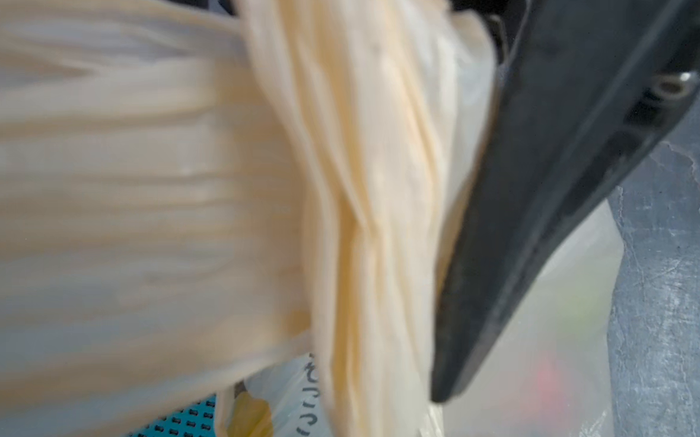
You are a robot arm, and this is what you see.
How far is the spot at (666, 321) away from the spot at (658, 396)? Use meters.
0.053
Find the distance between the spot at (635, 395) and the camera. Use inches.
11.0
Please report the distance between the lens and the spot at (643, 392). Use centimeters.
28.0
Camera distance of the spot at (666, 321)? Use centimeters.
29.1
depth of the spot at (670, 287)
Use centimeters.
29.8
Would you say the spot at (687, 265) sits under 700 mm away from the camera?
Yes.
